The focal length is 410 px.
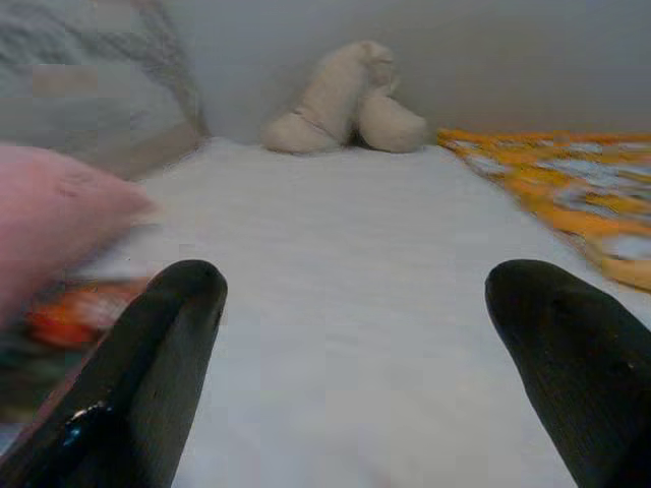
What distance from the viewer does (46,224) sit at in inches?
16.39

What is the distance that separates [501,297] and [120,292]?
1.326 feet

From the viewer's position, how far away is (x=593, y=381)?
0.067 m

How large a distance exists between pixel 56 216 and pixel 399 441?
1.315ft

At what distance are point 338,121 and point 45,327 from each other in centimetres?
93.8

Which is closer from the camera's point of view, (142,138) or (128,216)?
(128,216)

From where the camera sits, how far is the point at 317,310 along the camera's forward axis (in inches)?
16.47

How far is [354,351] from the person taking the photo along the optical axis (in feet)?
1.182

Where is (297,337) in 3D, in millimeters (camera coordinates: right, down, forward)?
(-26, 88, 376)

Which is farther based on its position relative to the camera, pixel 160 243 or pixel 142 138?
pixel 142 138

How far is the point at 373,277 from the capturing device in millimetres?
493

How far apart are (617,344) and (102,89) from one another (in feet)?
3.231

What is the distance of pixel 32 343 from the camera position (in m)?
0.342

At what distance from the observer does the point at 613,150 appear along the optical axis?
1.121 meters

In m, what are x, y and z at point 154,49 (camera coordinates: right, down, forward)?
(-0.450, -0.499, 1.070)

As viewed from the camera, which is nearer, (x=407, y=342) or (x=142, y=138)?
(x=407, y=342)

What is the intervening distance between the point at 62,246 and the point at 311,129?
31.63 inches

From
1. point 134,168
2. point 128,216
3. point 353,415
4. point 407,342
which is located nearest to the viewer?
point 353,415

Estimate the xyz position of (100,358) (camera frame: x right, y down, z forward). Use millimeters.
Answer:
(-34, 18, 62)

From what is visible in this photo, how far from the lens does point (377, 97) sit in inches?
45.49

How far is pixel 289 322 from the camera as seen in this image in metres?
0.396

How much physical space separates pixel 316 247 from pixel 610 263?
373mm

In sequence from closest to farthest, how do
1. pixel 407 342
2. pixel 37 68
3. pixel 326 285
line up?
1. pixel 407 342
2. pixel 326 285
3. pixel 37 68
